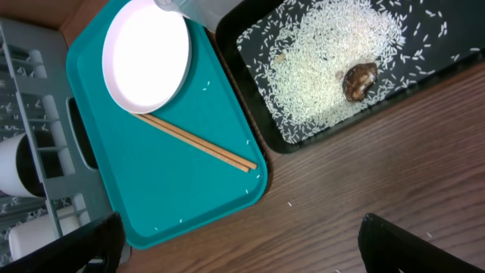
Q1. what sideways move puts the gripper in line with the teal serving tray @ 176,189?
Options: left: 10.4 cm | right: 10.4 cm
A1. left: 10.4 cm

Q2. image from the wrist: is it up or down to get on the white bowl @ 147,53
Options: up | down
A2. up

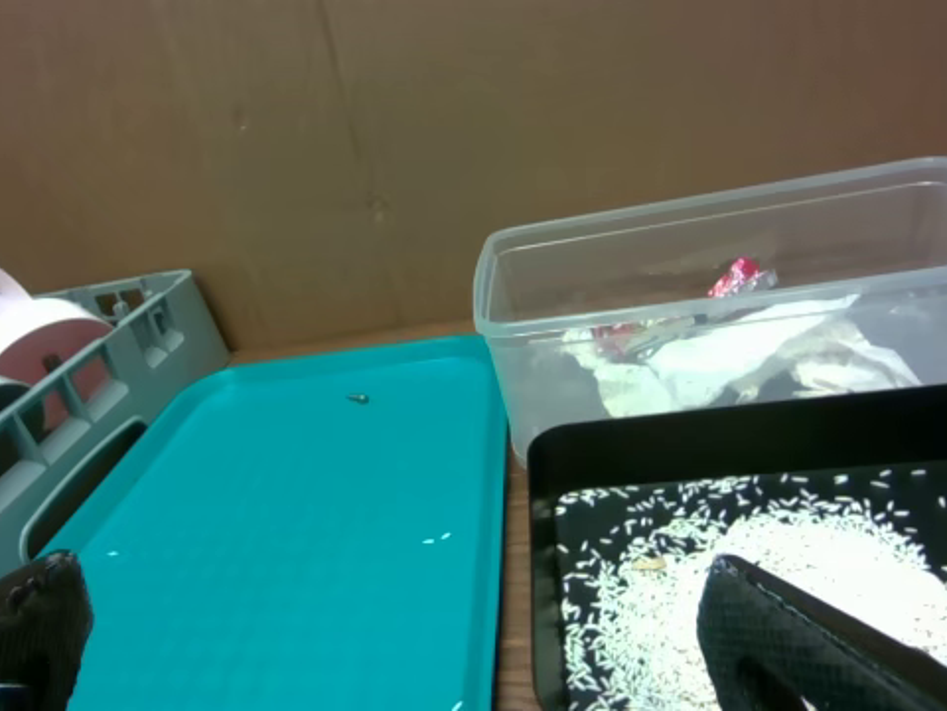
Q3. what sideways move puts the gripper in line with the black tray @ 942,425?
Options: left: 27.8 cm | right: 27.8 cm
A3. right: 27.8 cm

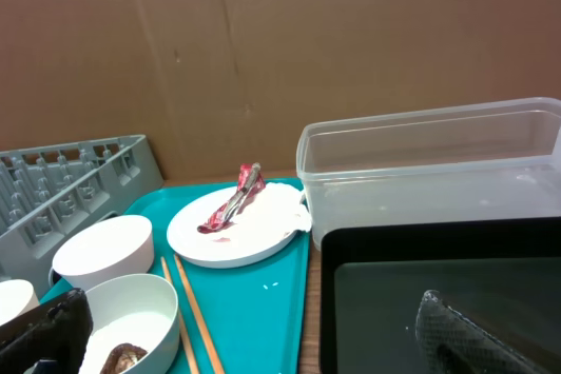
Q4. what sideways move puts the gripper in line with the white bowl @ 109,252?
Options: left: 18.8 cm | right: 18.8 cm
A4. left: 18.8 cm

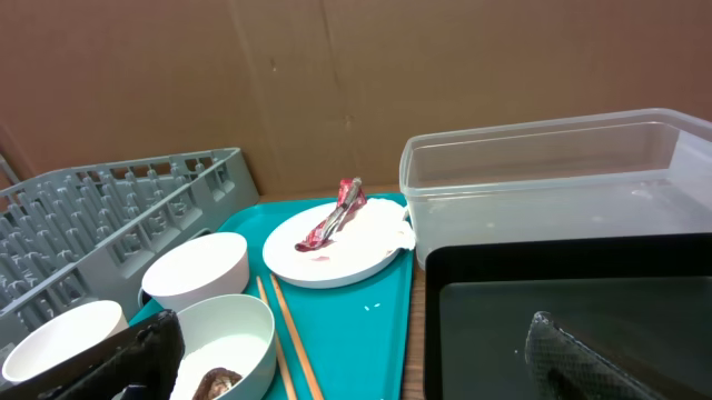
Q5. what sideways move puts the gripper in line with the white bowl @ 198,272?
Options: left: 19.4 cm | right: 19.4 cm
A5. left: 19.4 cm

